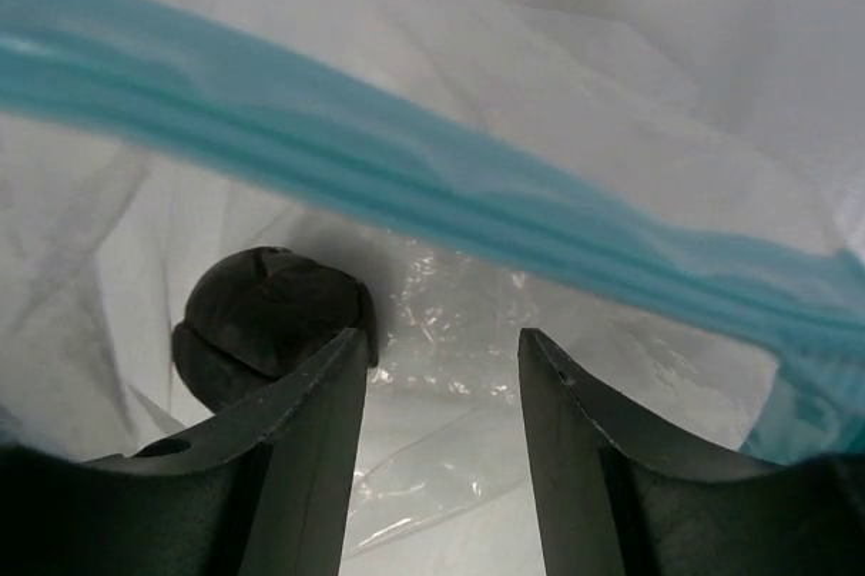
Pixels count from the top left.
(1) Splitting the photo into two halves along a vertical line through the gripper, is the light blue zip strip missing from the right or left part? Format: JSON
Solution: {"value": "right"}
(2) Where should a robot be, right or left of the light blue zip strip, to push it away from the side edge of the picture it's nearest? Format: JSON
Solution: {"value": "left"}
